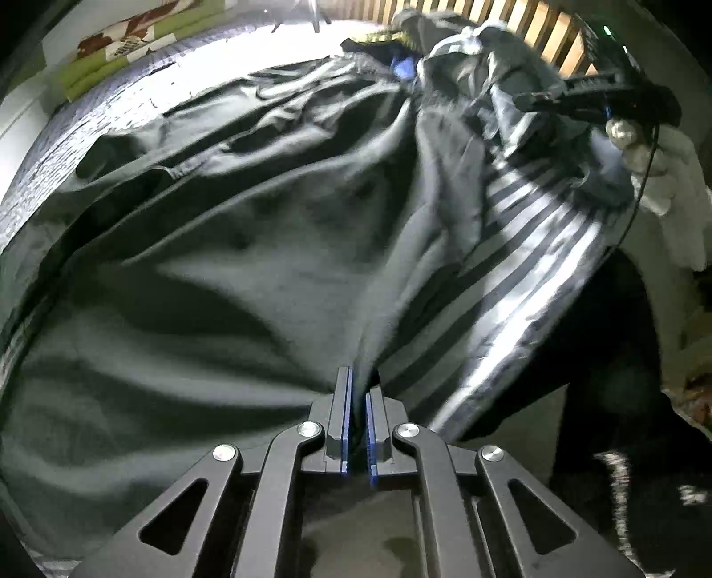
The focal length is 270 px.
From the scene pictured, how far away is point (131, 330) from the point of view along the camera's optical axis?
0.15 m

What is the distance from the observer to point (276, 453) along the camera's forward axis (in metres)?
0.07

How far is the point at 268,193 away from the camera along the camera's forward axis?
192 mm

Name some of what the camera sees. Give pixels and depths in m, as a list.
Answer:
- gathered waistband (392,71): 0.306 m

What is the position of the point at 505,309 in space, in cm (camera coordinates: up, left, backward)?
(-0.6, -10.2, -16.5)

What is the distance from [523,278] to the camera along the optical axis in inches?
7.02

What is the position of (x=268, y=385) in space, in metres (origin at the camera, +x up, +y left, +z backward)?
(-0.051, 0.052, -0.152)

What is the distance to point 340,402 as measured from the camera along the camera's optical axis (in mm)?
102

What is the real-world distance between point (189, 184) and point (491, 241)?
0.851 ft

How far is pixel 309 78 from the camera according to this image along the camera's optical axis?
281 millimetres

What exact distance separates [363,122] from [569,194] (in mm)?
256

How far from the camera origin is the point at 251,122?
0.23 m

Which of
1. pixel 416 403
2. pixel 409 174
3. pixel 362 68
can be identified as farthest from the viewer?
pixel 362 68

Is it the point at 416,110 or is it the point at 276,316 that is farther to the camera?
the point at 416,110

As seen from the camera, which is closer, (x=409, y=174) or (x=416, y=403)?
(x=416, y=403)

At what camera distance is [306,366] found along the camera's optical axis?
0.16 m

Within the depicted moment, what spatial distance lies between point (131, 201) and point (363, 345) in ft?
0.84

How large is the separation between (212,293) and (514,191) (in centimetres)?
27.9
